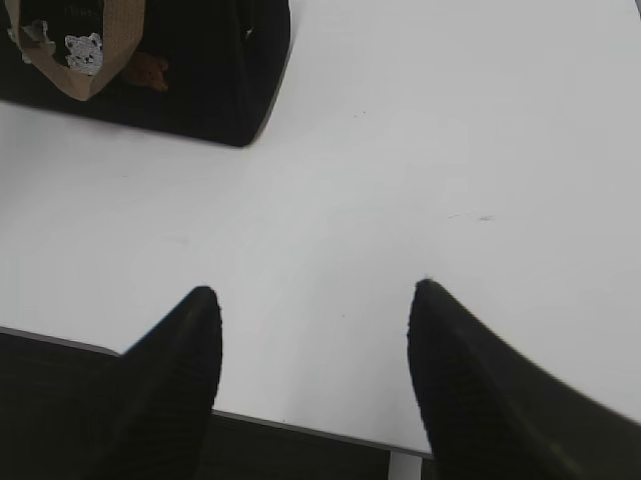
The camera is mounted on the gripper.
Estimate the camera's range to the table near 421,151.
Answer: 40.4 cm
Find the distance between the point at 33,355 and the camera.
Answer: 30.2 cm
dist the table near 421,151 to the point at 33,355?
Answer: 31.0 cm
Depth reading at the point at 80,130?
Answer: 40.8 cm
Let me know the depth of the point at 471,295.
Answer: 33.6 cm
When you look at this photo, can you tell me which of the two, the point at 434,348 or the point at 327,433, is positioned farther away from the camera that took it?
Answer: the point at 327,433
